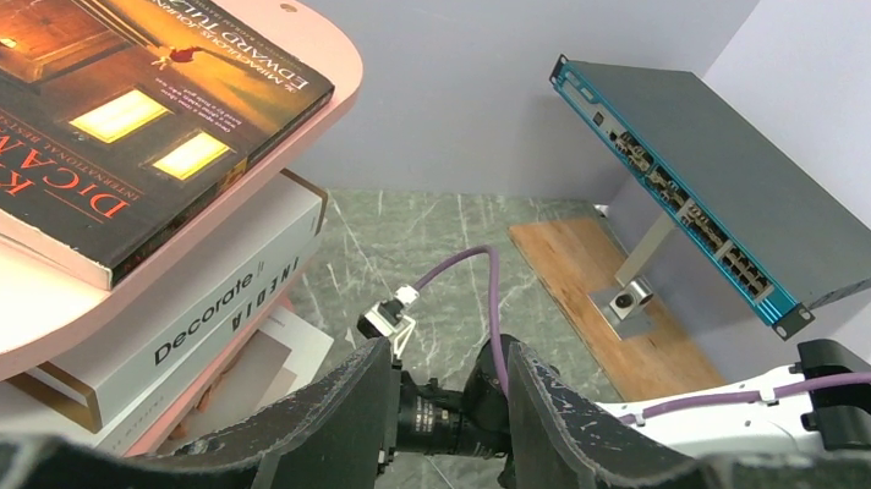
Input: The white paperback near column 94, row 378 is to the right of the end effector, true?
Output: Nope.
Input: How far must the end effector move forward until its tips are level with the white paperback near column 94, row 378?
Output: About 0.048 m along the axis.
